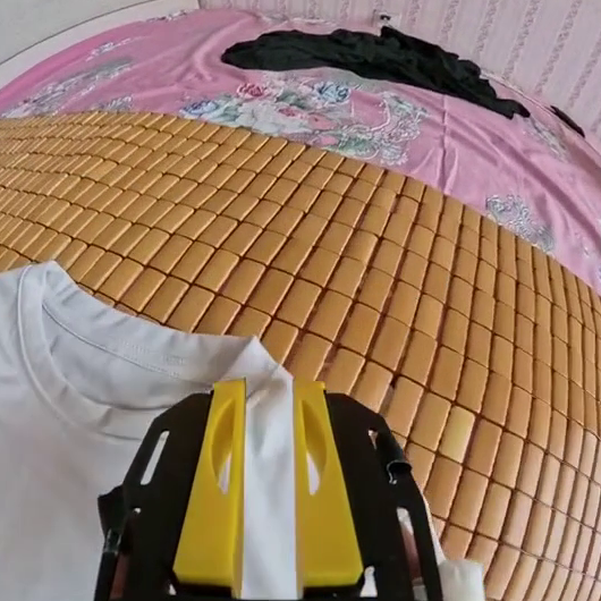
point x=129, y=159 depth value - 35.8 cm
point x=352, y=423 camera range - 8.9 cm
estimated depth of point x=94, y=532 - 13.8 cm
depth order point x=176, y=192 vs point x=194, y=526 - farther - point x=176, y=192
point x=48, y=533 depth (from camera) - 13.0 cm
camera depth of point x=380, y=145 - 41.6 cm
